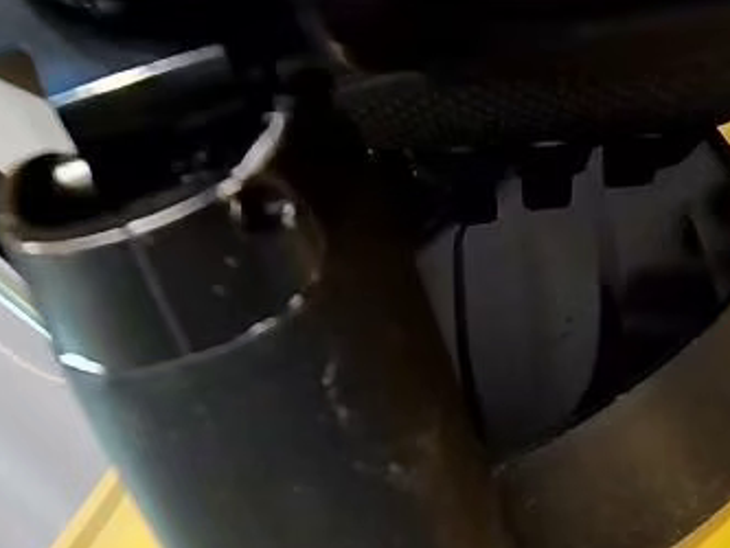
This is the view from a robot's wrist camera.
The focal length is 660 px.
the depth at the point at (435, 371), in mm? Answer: The point at (435, 371) is at a depth of 63 mm.
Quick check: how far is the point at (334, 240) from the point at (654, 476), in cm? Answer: The point at (654, 476) lies at a distance from the point at (334, 240) of about 7 cm.
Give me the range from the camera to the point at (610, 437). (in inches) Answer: From the viewpoint of this photo, the point at (610, 437) is 4 in away.
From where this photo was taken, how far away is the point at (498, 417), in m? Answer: From the lens, the point at (498, 417) is about 0.09 m away.
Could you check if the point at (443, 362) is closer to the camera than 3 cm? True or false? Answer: False.
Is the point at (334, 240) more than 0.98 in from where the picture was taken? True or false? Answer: True.
